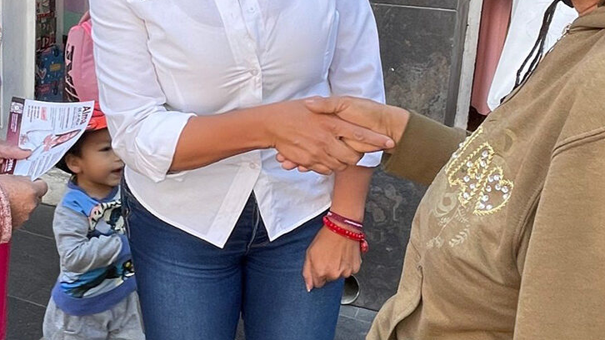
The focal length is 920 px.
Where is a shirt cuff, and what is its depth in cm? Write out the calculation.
Position in the image: (157, 143)
Opposite edges: (143, 173), (173, 112)
Span in the image = sqrt((173 - 143)**2 + (173 - 112)**2) = 68 px
True span ~ 10.4 cm
Depth = focal length * true span / span in the image = 920 * 10.4 / 68 = 140.7 cm
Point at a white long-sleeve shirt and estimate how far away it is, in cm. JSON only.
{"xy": [227, 48], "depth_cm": 142.4}
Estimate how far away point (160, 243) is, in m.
1.518
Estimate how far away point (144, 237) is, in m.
1.549
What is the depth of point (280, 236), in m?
1.489
